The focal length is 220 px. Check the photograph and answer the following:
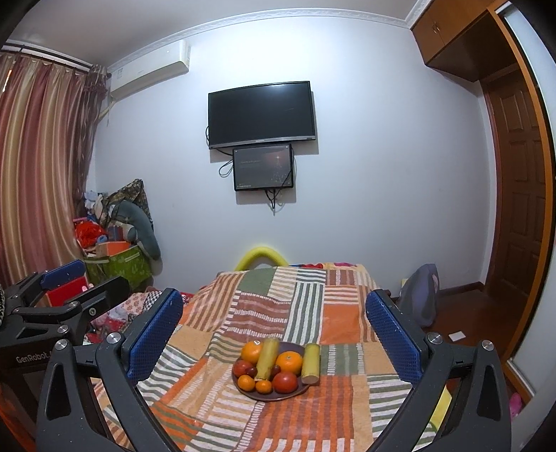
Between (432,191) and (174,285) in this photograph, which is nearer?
(432,191)

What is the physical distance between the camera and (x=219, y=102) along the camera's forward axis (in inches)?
52.18

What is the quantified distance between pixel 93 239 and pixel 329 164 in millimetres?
1842

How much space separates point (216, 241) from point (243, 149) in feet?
2.27

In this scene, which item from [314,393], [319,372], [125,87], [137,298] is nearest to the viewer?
[314,393]

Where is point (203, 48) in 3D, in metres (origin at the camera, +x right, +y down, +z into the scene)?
(-0.612, -1.498, 1.308)

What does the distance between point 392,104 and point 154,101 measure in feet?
6.22

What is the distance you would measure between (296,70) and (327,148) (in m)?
0.65

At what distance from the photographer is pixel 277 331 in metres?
0.58

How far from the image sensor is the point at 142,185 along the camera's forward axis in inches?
59.09

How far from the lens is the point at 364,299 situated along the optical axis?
666 millimetres

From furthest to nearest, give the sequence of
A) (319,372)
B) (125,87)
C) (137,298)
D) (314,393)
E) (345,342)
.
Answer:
(125,87) → (137,298) → (345,342) → (319,372) → (314,393)

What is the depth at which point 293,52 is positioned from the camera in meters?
1.27

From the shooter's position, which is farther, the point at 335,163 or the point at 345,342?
the point at 335,163

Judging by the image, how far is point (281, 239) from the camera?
152.8 cm

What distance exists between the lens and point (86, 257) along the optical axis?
1186mm

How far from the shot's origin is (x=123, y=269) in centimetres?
128.8

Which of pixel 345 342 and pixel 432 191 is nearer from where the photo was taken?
pixel 345 342

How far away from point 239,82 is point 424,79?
1503mm

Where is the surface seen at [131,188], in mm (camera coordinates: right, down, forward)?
(-1165, -304, 1453)

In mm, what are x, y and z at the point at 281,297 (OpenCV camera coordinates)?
(11, 239, 713)

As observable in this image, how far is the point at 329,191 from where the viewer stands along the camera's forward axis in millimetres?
1441

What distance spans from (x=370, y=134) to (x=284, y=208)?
811mm
